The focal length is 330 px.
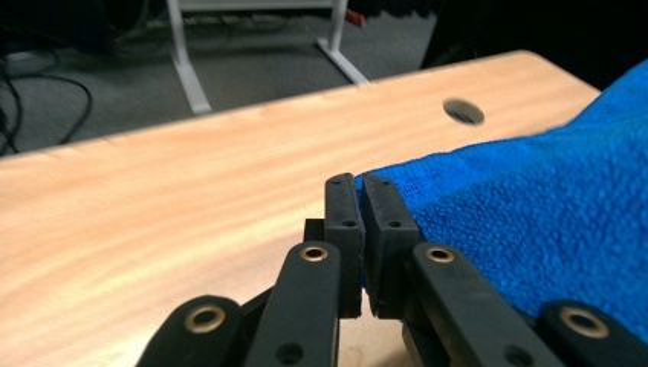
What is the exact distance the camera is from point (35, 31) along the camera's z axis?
1.26 m

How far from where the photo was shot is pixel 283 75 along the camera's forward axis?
154.1cm

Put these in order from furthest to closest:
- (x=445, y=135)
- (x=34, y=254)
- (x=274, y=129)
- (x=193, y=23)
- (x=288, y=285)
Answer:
(x=193, y=23) → (x=445, y=135) → (x=274, y=129) → (x=34, y=254) → (x=288, y=285)

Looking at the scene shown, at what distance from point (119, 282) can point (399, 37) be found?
220.3 centimetres

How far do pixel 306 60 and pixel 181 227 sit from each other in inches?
62.06

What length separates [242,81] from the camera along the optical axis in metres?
1.45

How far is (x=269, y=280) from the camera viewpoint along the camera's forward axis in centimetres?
21.5

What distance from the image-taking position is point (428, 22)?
2.34m

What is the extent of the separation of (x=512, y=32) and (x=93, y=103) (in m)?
1.56

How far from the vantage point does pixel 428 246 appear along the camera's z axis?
73 mm

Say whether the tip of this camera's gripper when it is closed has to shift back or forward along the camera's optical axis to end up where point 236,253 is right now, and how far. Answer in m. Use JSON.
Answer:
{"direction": "forward", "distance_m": 0.111}

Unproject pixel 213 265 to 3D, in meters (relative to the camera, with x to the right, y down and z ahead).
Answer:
(-0.072, 0.053, 0.216)

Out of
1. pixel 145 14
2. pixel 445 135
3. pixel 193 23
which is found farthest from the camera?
pixel 193 23

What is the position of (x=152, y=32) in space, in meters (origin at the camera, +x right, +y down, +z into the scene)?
(-0.843, -0.739, 1.612)

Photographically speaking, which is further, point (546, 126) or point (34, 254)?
point (546, 126)

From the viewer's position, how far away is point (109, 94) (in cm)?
126.8

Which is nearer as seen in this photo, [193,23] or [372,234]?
[372,234]

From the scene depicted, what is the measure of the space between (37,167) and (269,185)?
0.17m

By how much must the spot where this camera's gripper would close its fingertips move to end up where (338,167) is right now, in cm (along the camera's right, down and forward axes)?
(0.3, -2.2, 18.0)

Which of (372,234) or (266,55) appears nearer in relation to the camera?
(372,234)

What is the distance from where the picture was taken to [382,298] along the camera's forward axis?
82mm

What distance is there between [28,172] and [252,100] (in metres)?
1.19

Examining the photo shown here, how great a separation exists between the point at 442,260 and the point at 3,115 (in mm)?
1525

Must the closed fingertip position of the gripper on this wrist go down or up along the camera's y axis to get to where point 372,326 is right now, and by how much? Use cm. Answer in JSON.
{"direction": "down", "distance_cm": 8.1}

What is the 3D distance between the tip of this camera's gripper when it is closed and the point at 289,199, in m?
0.15

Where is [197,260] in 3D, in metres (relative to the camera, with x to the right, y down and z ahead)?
(-0.083, 0.050, 0.216)

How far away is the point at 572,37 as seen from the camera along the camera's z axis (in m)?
1.05
